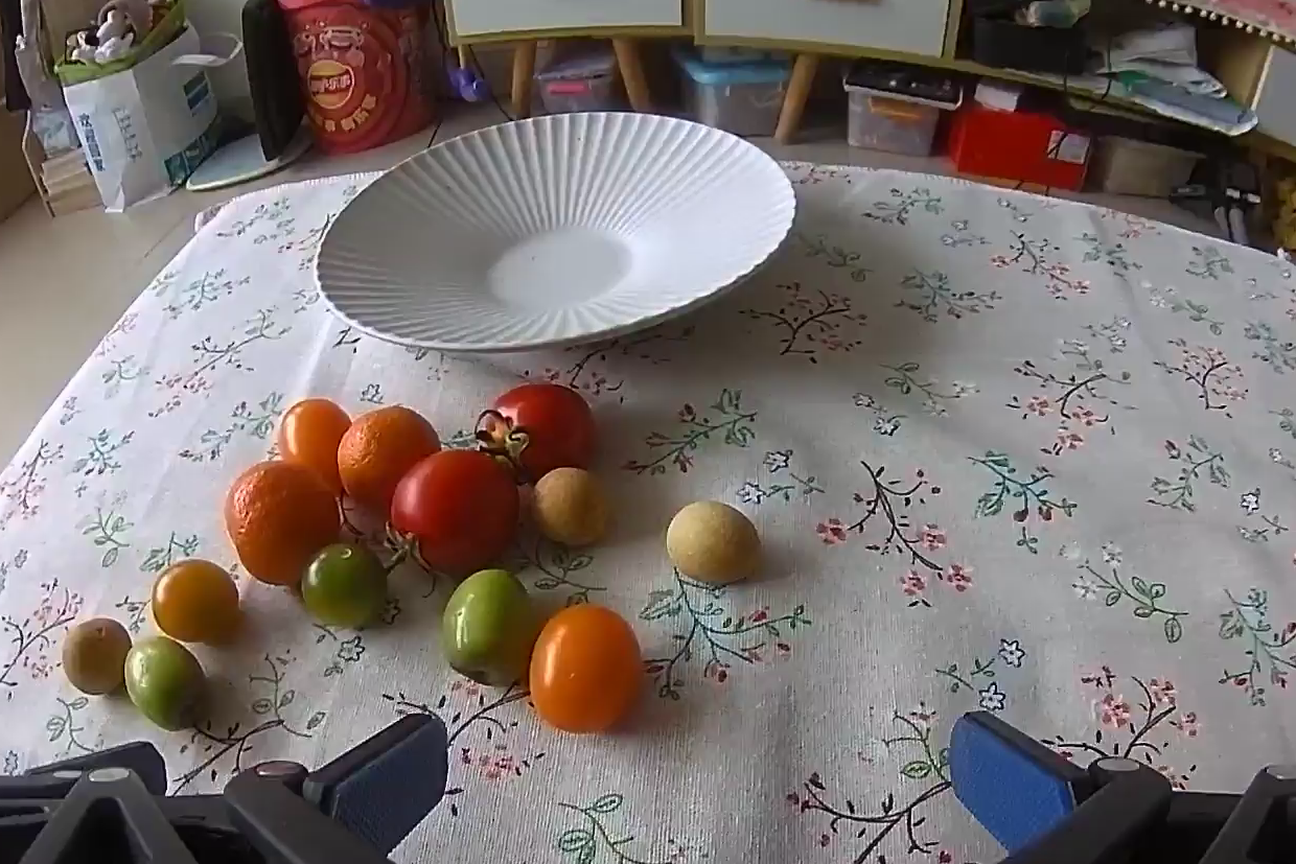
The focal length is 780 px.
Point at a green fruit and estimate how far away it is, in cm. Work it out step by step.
Position in the image: (492, 623)
Edge pixels: (474, 679), (506, 571)
Apparent span = √((506 − 474)² + (679 − 571)²) = 113 px
Actual span ≈ 3.2 cm
Depth = focal length × actual span / apparent span = 780 × 3.2 / 113 = 22.1 cm
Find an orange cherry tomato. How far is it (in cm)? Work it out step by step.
Position in the image: (585, 660)
Edge pixels: (585, 605), (585, 732)
Apparent span = 732 − 605 = 127 px
Actual span ≈ 3.4 cm
Depth = focal length × actual span / apparent span = 780 × 3.4 / 127 = 20.9 cm
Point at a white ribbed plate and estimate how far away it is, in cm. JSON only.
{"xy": [545, 231], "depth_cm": 35.3}
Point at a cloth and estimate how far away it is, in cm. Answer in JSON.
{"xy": [1079, 472], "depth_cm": 26.9}
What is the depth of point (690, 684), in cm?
21.8
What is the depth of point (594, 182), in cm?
36.1
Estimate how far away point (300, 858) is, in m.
0.06
